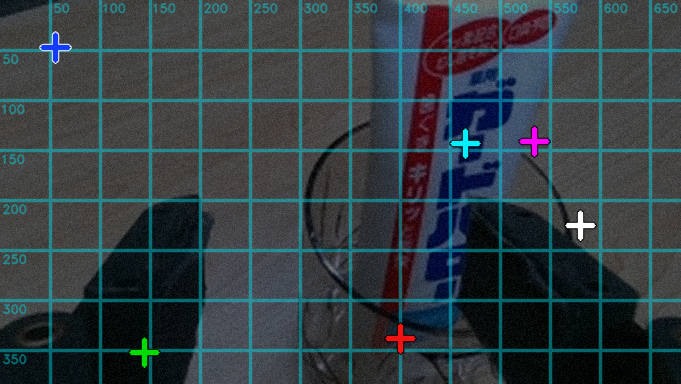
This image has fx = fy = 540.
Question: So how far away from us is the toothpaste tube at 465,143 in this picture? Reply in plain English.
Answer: Roughly 153 mm.

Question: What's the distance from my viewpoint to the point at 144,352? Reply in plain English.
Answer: Looks like 69 mm.

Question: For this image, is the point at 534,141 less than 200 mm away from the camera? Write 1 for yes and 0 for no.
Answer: 0

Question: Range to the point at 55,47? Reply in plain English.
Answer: It's about 327 mm away.

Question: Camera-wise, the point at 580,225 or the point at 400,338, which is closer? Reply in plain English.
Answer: That's the point at 400,338.

